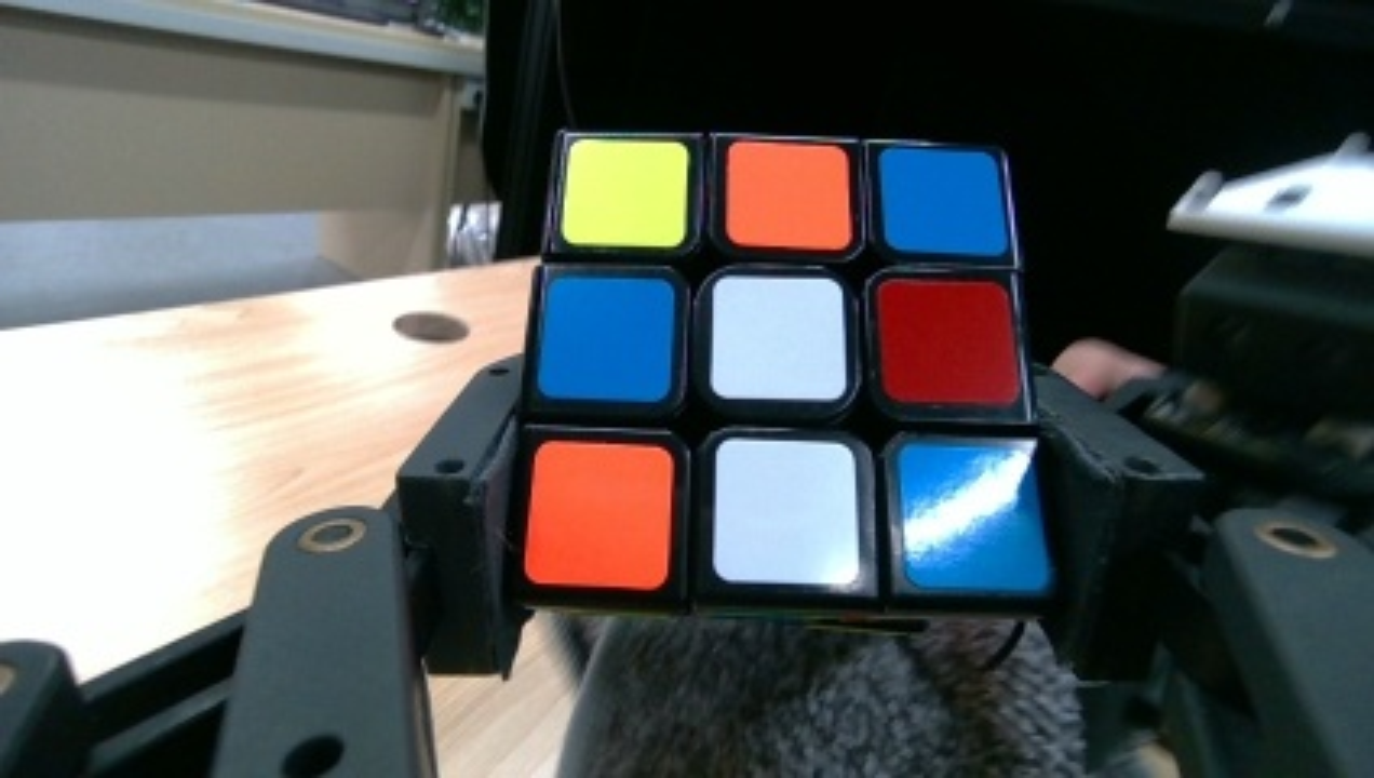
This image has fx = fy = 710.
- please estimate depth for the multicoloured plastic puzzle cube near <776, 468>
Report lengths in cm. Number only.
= 8.2
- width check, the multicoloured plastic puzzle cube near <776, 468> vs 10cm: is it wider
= nope
